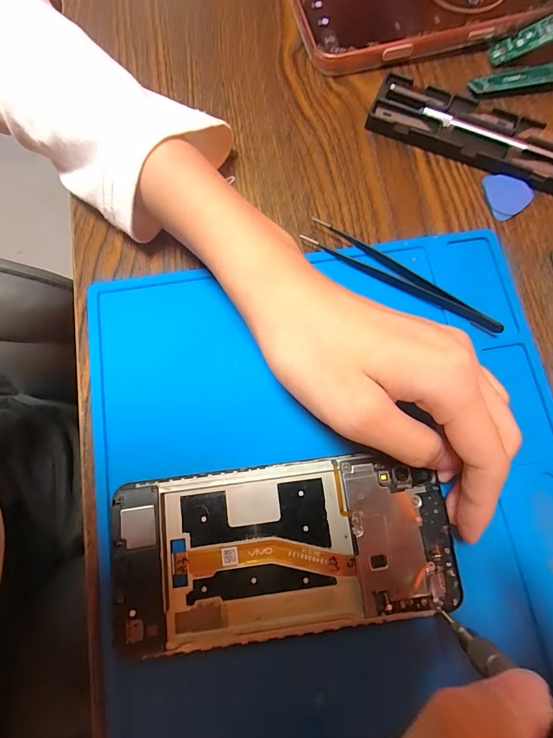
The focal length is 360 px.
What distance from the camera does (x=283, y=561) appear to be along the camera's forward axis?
0.533ft

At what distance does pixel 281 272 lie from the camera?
14.9cm

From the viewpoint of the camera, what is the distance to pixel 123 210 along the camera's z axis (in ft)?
0.58

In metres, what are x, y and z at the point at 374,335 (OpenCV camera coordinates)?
(0.037, -0.013, 0.137)

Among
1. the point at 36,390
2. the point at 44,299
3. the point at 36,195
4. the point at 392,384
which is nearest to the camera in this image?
the point at 392,384

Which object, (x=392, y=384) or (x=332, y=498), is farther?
(x=332, y=498)

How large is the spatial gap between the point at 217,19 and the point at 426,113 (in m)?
0.15

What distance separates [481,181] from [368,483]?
190mm

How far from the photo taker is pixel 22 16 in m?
0.18

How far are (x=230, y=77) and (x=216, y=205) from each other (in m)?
0.14

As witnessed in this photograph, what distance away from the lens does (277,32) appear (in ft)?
0.81

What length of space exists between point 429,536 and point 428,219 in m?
0.17

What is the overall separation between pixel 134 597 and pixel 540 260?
0.27m

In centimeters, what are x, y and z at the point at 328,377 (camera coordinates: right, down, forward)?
(1.9, 0.3, 13.6)

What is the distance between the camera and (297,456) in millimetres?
176

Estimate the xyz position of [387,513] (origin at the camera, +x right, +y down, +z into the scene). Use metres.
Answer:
(0.050, 0.066, 0.164)

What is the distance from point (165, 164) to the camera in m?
0.16

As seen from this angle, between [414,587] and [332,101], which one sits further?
[332,101]

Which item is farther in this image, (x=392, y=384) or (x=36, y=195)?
(x=36, y=195)

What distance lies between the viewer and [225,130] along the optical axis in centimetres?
20.0

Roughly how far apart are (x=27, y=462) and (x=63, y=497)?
0.168 ft

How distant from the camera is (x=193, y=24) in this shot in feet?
0.82

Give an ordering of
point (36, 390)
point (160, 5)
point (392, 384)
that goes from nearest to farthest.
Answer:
1. point (392, 384)
2. point (160, 5)
3. point (36, 390)
